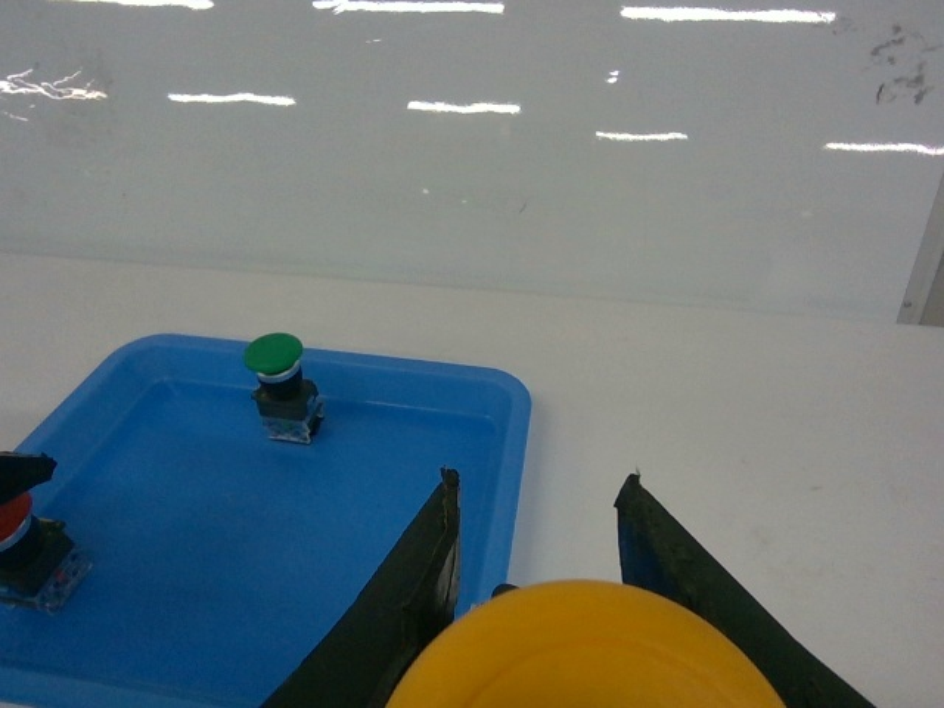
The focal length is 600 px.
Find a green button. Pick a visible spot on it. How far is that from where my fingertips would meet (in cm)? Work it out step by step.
Where the fingertips would meet: pixel (534, 504), depth: about 10.1 cm
Green button: pixel (273, 353), depth: about 37.9 cm
Ahead = object depth - fingertip depth = 37.9 - 10.1 = 27.8 cm
Right of the fingertips: about -14.2 cm
Down from the fingertips: about -3.4 cm
Total distance = sqrt(ahead^2 + right^2 + down^2) = sqrt(27.8^2 + (-14.2)^2 + (-3.4)^2) = 31.4 cm
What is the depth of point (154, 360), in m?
0.463
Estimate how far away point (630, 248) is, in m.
0.559
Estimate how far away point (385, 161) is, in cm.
55.7
